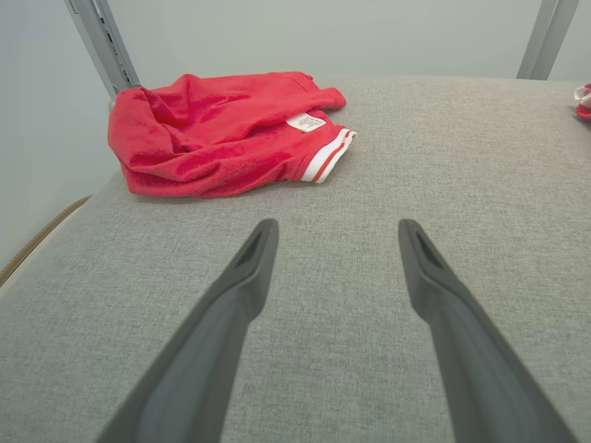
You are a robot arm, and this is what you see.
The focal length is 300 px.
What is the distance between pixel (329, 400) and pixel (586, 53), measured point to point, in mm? 881 millimetres or so.
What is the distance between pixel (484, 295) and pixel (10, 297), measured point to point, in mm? 323 millimetres or so.
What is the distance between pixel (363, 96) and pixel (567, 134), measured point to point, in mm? 215 millimetres or so.
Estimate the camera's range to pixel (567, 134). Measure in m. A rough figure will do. The camera is 0.25 metres from pixel (567, 134).
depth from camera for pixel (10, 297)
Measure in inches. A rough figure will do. Close to 9 inches.
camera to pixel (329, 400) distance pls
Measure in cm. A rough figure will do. Looks like 15 centimetres.
